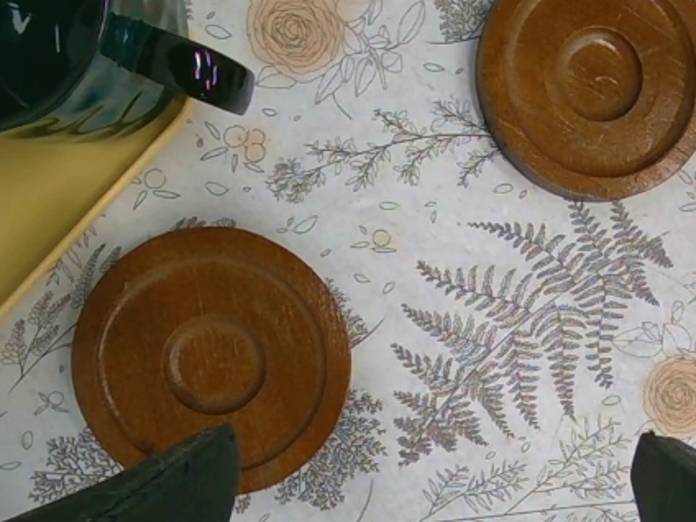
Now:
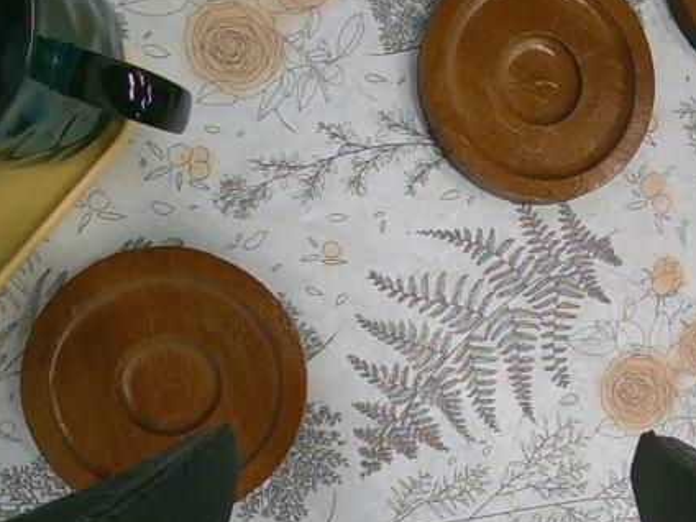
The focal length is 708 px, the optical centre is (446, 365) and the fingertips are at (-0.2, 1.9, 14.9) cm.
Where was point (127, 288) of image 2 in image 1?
[178, 266]
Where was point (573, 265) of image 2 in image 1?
[623, 265]
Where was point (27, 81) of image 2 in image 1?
[97, 57]
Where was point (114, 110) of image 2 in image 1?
[178, 89]
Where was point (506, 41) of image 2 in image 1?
[568, 34]
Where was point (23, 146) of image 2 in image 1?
[88, 122]
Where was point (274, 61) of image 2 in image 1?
[334, 46]
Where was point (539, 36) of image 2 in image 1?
[601, 31]
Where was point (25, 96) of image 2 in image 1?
[95, 71]
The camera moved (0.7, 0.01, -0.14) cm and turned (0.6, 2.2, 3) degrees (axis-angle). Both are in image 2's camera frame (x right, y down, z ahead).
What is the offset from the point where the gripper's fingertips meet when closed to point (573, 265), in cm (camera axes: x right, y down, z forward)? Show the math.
Match in image 1: (623, 265)
Lens distortion: small
Without the rotation = (623, 265) rotated by (-0.6, -2.2, -3) degrees = (589, 265)
Parallax in x = 589 - 573 = 16 px
Pixels from centre = 589 - 446 = 143 px
Depth = (focal length × move right - pixels from centre × move ahead) / parallax = (708 × 0.7 - 143 × (-0.14)) / 16 = (495.6 - (-20.02)) / 16 = 515.62 / 16 = 32.2 cm
Right of the camera = (x - centre x) × depth / focal length = (573 - 446) × 32.2 / 708 = 5.8 cm
Down from the camera = (y - centre y) × depth / focal length = (265 - 365) × 32.2 / 708 = -4.5 cm
From the fingertips = (right, down, depth) - fingertips = (5.8, -4.5, 32.2) - (-0.2, 1.9, 14.9) = (6.0, -6.4, 17.3) cm
If I closed now, would that point be between the fingertips? no
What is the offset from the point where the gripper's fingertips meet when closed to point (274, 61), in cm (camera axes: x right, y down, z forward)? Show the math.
Match in image 1: (334, 46)
Lens distortion: small
Without the rotation = (334, 46) rotated by (-0.6, -2.2, -3) degrees = (290, 60)
Parallax in x = 290 - 274 = 16 px
Pixels from centre = 290 - 446 = -156 px
Depth = (focal length × move right - pixels from centre × move ahead) / parallax = (708 × 0.7 - (-156) × (-0.14)) / 16 = (495.6 - 21.84) / 16 = 473.76 / 16 = 29.6 cm
Right of the camera = (x - centre x) × depth / focal length = (274 - 446) × 29.6 / 708 = -7.2 cm
Down from the camera = (y - centre y) × depth / focal length = (61 - 365) × 29.6 / 708 = -12.7 cm
From the fingertips = (right, down, depth) - fingertips = (-7.2, -12.7, 29.6) - (-0.2, 1.9, 14.9) = (-7.0, -14.6, 14.7) cm
If I closed now, would that point be between the fingertips? no
